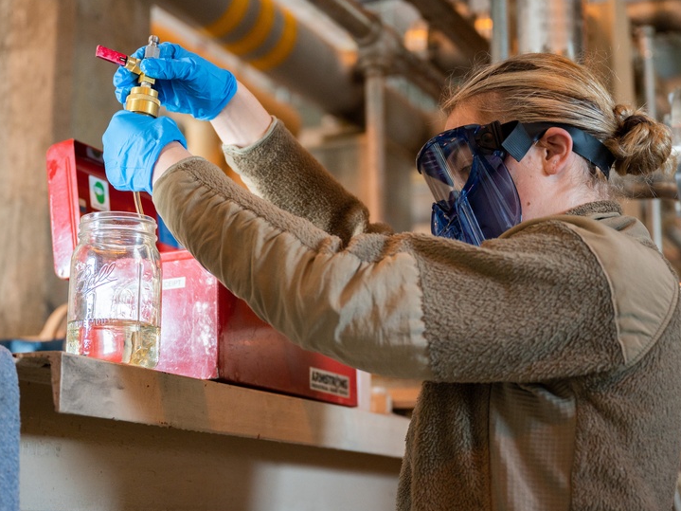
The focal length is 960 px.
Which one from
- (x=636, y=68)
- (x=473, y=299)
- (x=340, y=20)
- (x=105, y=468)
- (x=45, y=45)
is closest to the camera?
(x=473, y=299)

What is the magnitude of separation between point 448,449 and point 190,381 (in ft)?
1.11

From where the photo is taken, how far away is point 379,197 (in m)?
3.85

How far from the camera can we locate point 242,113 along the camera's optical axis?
146 cm

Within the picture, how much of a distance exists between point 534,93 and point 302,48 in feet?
8.28

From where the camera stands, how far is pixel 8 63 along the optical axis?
266 centimetres

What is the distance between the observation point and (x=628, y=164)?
1.32 meters

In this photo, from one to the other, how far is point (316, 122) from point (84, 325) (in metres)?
4.40

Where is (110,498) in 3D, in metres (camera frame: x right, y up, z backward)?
(-0.30, -0.32, -1.25)

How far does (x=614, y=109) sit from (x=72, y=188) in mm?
788

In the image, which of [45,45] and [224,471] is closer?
[224,471]

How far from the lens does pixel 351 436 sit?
1.67 meters

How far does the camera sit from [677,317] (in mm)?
1126

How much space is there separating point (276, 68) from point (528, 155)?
99.1 inches

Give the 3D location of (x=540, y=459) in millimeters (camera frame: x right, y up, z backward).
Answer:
(222, -226, -1075)

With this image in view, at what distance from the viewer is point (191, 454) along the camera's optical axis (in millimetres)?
1421

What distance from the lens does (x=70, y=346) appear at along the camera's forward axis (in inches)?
49.4

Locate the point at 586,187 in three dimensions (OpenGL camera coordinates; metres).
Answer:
(0.32, 0.09, -1.27)

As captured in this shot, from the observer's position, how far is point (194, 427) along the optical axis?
1222 mm

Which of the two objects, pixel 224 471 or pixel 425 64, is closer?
pixel 224 471

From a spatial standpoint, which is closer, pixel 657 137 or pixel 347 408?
pixel 657 137

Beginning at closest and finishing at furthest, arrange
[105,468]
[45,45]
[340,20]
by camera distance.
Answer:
[105,468] < [45,45] < [340,20]

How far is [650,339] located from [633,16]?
349cm
